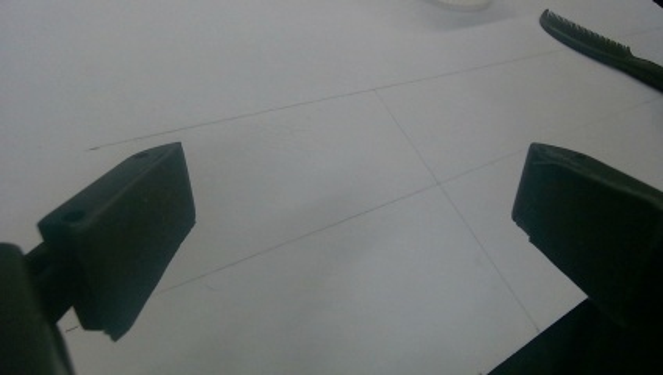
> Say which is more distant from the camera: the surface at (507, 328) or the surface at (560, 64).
Probably the surface at (560, 64).
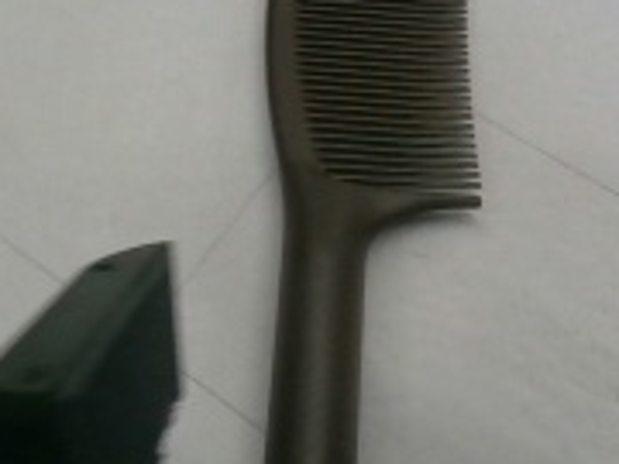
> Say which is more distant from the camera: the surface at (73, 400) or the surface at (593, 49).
Probably the surface at (593, 49).
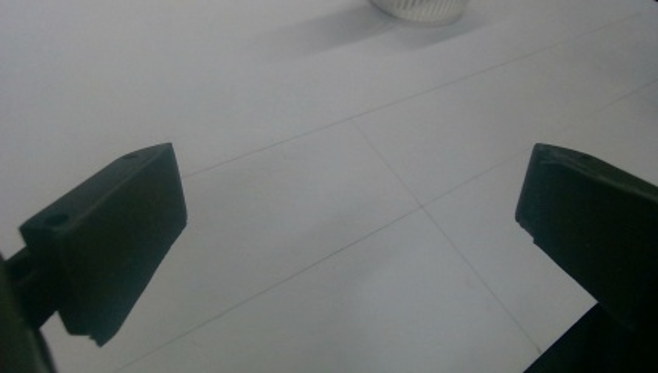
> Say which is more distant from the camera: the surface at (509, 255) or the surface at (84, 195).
Probably the surface at (509, 255).
